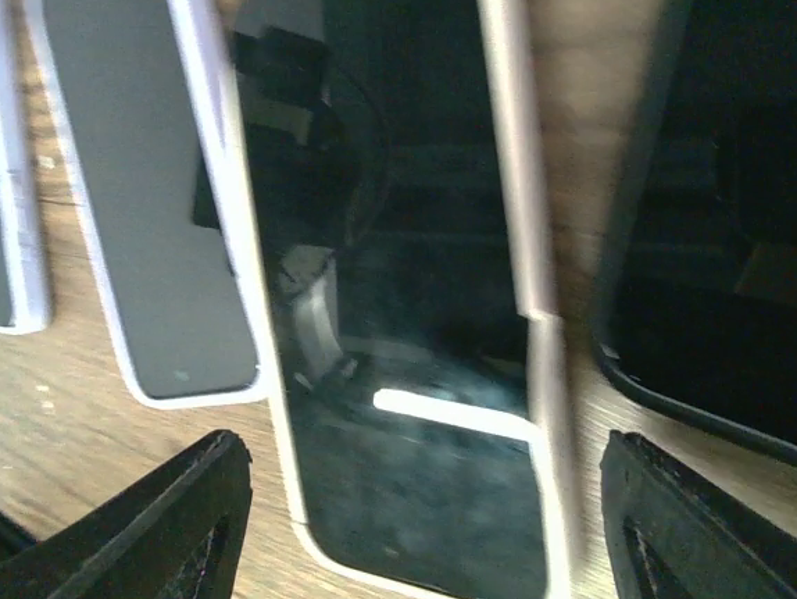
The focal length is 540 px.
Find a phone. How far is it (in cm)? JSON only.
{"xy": [10, 263], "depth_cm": 22.6}
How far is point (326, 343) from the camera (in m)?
0.134
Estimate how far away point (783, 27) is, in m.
0.080
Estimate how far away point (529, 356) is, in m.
0.106
